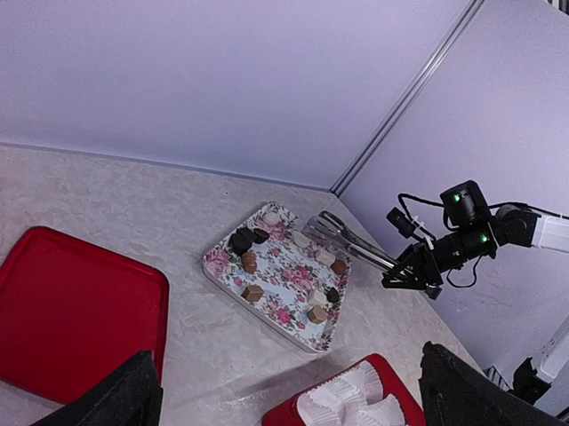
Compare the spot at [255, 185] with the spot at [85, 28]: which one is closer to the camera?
The spot at [85, 28]
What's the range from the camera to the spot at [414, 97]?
Roughly 0.860m
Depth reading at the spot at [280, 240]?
Roughly 0.578m
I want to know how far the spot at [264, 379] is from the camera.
Roughly 0.326m
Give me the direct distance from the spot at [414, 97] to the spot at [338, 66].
Roughly 0.340m
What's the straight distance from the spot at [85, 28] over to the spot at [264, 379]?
Roughly 0.527m
